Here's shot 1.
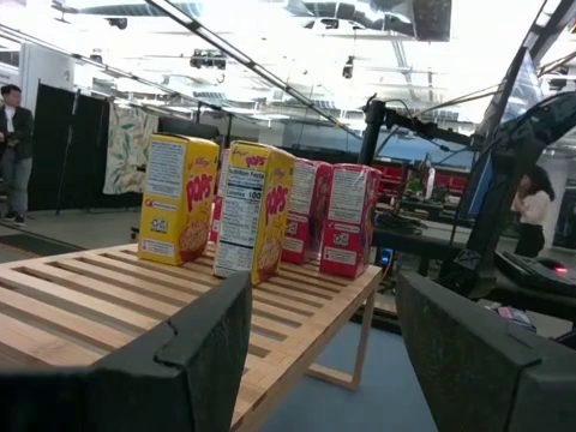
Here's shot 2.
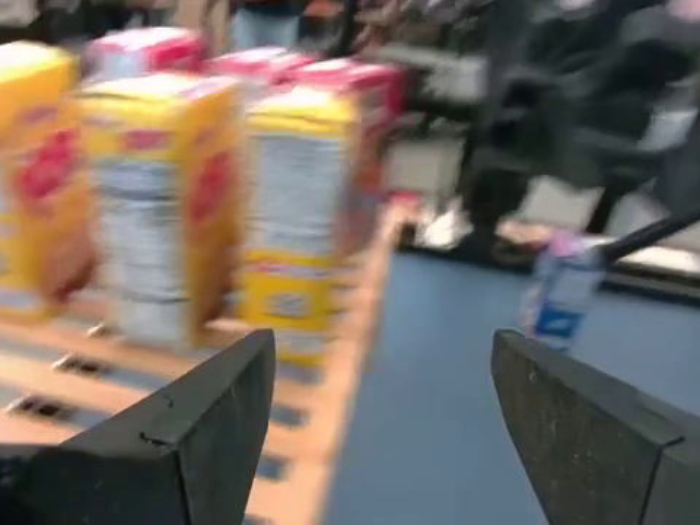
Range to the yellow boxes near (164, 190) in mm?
187 mm
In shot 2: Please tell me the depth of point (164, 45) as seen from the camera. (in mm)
304 mm
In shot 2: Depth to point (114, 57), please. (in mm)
295 mm
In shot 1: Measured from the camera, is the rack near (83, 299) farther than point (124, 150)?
no
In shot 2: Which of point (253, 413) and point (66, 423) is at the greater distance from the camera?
point (66, 423)
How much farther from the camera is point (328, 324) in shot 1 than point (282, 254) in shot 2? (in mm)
85 mm
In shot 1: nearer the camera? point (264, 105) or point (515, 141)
point (515, 141)
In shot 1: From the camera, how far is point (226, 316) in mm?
78 mm
